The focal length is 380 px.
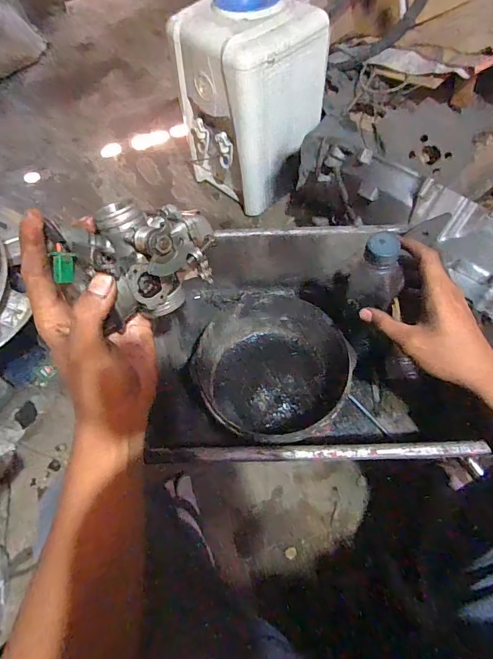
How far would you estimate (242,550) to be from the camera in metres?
0.765

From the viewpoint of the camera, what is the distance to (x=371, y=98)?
100.2 cm

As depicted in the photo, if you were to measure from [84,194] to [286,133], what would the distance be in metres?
0.711

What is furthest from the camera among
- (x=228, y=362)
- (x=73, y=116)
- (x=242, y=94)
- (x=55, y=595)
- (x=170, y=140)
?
(x=73, y=116)

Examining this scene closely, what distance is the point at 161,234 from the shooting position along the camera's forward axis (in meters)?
0.252

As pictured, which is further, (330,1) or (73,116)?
(73,116)

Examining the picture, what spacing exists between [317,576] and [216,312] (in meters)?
0.551

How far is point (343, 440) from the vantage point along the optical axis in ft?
1.683

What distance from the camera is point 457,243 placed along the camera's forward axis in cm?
67.9

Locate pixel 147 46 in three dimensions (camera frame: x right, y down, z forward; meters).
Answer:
(-0.474, -1.349, 1.758)

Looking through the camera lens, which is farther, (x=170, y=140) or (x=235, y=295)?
(x=170, y=140)

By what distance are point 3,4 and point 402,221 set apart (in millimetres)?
1920

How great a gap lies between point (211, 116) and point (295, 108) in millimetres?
231

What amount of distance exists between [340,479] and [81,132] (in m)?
1.575

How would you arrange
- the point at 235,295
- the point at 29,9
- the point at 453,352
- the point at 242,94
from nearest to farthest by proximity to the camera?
the point at 453,352 < the point at 235,295 < the point at 242,94 < the point at 29,9

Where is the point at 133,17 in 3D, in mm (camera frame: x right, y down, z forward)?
(-581, -1606, 1892)

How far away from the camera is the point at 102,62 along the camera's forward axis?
1735mm

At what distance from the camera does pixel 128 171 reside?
4.325 feet

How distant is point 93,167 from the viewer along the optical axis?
1.370 metres

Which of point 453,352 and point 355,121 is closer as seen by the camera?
point 453,352

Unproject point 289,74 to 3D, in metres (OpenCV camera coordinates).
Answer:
(0.106, -0.636, 0.917)

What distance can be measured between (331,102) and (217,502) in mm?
1068

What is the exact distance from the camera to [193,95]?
97.2cm
